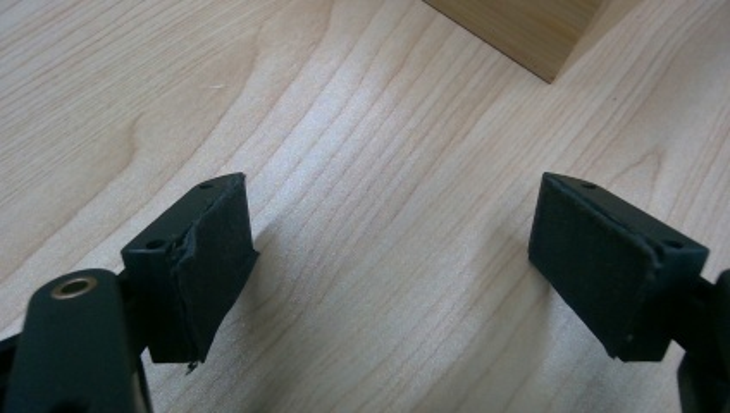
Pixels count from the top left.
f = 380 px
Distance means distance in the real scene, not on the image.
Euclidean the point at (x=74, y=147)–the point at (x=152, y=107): 26 mm
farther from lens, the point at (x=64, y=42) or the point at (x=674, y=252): The point at (x=64, y=42)
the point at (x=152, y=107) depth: 122 mm
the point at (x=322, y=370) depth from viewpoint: 89 mm
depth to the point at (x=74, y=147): 116 mm
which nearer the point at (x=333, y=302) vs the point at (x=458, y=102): The point at (x=333, y=302)
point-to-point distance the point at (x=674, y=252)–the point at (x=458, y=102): 82 mm
